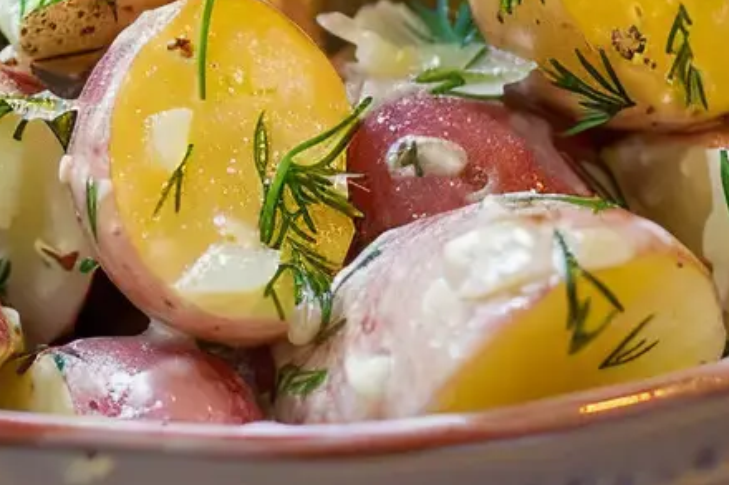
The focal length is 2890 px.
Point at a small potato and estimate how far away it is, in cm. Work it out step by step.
Pixel: (502, 315)
Edge pixels: (279, 355), (706, 277)
Apparent size = sqrt((706 - 279)**2 + (355 - 277)**2) = 434 px
True size ~ 4.8 cm
Distance = focal length * true size / apparent size = 2890 * 4.8 / 434 = 32.0 cm
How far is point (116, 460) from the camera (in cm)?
30.7
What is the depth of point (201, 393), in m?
0.324
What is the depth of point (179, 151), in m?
0.335
